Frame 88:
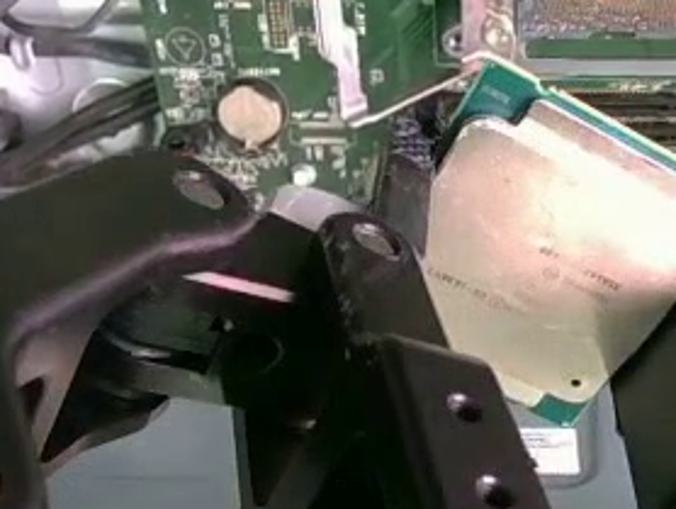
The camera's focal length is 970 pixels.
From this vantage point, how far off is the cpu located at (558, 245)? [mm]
141mm
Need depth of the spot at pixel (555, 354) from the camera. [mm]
151mm
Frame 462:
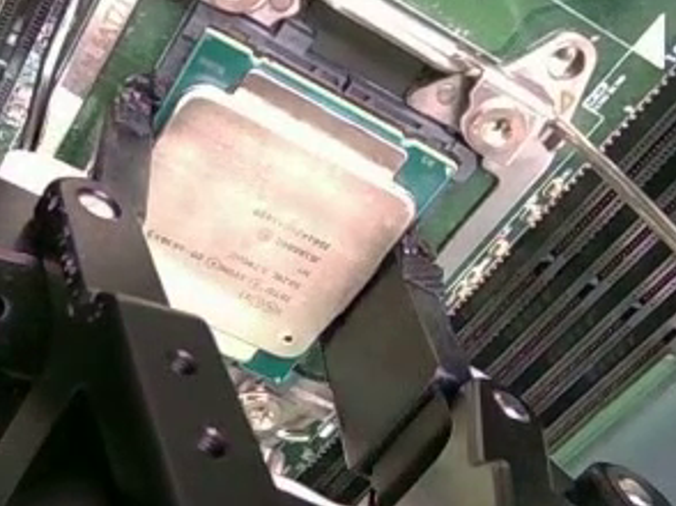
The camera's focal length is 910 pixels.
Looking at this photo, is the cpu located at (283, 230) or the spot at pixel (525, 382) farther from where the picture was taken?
the spot at pixel (525, 382)
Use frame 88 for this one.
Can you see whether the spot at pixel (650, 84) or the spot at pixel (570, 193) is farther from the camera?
the spot at pixel (650, 84)
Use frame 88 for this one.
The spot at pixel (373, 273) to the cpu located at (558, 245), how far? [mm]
44mm
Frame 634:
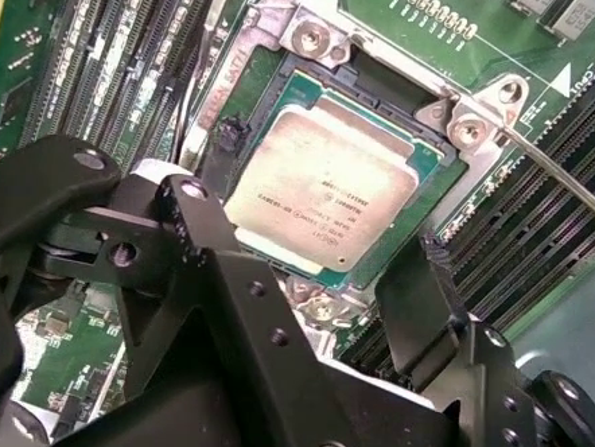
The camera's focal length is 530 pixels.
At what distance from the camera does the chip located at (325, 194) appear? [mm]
143mm
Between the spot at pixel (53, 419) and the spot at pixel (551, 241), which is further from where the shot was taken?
the spot at pixel (53, 419)
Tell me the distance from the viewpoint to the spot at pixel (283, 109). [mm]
132mm
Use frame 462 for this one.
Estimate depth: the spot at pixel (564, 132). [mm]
143mm
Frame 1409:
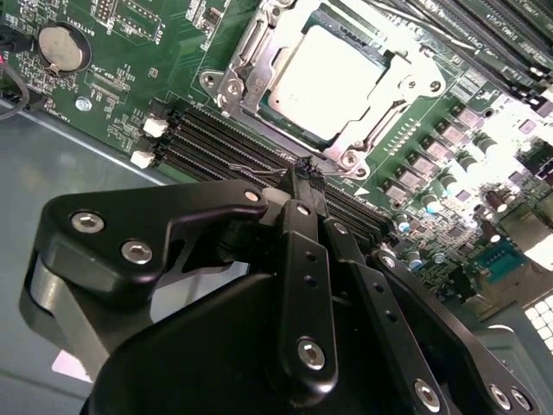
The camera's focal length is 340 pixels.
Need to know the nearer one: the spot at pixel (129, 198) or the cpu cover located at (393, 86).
the spot at pixel (129, 198)
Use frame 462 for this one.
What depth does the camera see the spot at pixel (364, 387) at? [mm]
141mm
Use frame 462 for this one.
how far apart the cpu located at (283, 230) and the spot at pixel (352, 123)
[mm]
20mm
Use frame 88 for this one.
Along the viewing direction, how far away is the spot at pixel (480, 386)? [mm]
90mm
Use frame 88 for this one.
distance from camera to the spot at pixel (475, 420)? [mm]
87mm
